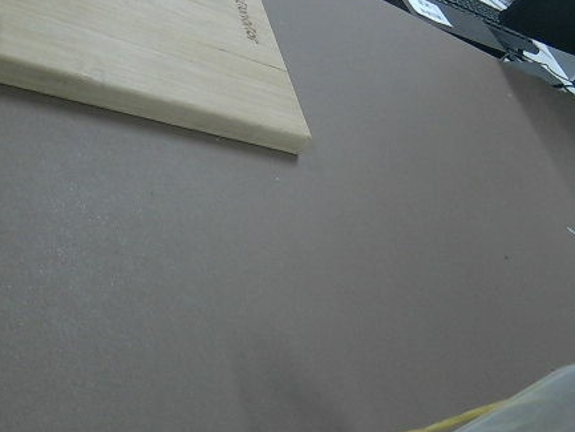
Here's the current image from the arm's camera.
Query: How far is pixel (57, 269) away from pixel (191, 354), in millimeters? Number only.
Result: 67
Query: How far is pixel (531, 396) away from pixel (347, 275), in millimeters? Number only.
Result: 158
Query: How far is pixel (396, 144) away from pixel (551, 136), in millimeters? Number only.
Result: 317
